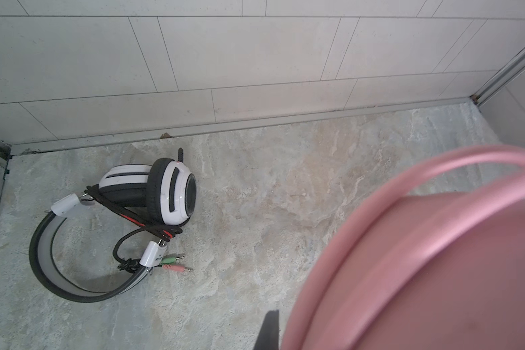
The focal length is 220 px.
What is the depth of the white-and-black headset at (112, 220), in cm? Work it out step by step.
True size ≈ 14.5 cm
Edge pixels: (92, 186), (146, 275)
Size in pixels = sqrt((146 - 92)^2 + (275 - 186)^2) = 104 px
Depth = focal length * true size / size in pixels = 220 * 14.5 / 104 = 30.7 cm
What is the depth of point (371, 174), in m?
0.506
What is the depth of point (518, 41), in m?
0.545
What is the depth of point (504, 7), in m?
0.456
